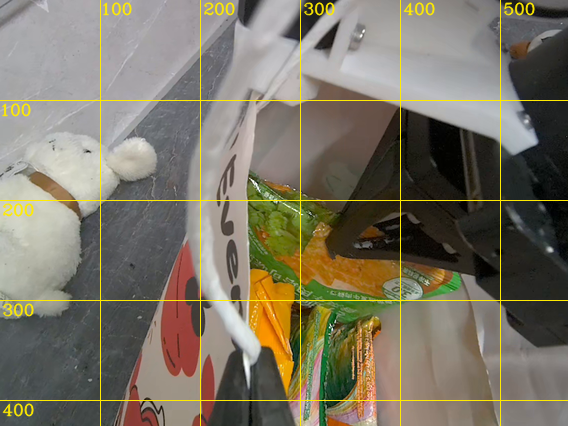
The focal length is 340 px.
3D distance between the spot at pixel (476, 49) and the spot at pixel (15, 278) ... 429 mm
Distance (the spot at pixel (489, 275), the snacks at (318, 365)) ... 151 mm
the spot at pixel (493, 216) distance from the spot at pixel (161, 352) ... 138 mm
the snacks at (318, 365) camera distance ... 235 mm
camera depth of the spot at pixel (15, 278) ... 338 mm
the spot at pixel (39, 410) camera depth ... 348 mm
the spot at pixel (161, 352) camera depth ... 154 mm
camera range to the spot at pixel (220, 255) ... 103 mm
